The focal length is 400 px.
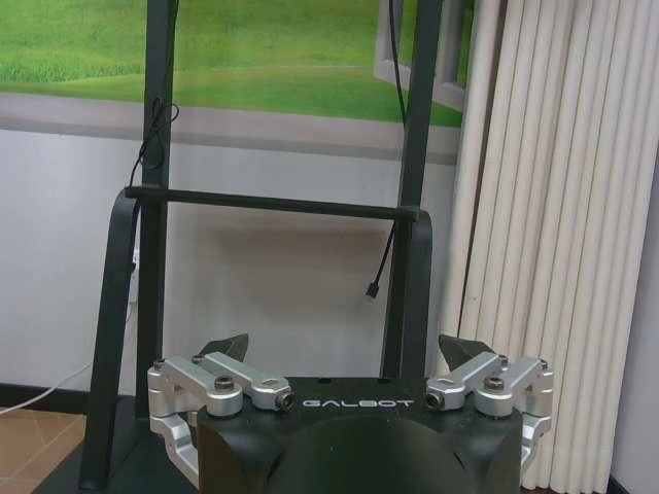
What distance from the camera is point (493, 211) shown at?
0.784 m

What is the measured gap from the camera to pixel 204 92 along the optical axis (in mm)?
914

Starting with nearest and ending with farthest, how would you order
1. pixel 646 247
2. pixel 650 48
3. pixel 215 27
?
1. pixel 650 48
2. pixel 646 247
3. pixel 215 27

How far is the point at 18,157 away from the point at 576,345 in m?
1.305

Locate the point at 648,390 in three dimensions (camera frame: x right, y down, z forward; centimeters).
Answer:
(63.8, 27.6, 78.2)

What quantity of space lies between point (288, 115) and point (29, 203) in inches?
25.83

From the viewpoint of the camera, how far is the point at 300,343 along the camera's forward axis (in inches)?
38.82

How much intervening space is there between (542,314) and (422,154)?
15.77 inches

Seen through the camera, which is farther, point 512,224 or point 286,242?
point 286,242

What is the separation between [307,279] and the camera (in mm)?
964

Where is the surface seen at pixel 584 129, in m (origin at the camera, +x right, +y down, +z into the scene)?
(0.498, -0.230, 0.759)

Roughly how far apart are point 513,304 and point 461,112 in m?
0.434

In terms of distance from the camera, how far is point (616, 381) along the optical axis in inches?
32.00

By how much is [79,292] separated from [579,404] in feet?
3.787

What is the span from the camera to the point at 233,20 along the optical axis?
0.891m

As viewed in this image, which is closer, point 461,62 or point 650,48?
point 650,48

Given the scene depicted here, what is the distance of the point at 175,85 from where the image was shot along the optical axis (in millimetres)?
914

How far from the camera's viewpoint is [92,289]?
3.218 feet

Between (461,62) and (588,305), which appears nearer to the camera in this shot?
(588,305)

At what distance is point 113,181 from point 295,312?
0.529 meters

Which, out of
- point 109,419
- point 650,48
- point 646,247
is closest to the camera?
point 109,419

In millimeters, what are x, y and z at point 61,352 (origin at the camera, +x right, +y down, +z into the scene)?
(-656, 258, 1004)

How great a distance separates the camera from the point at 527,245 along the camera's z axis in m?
0.790
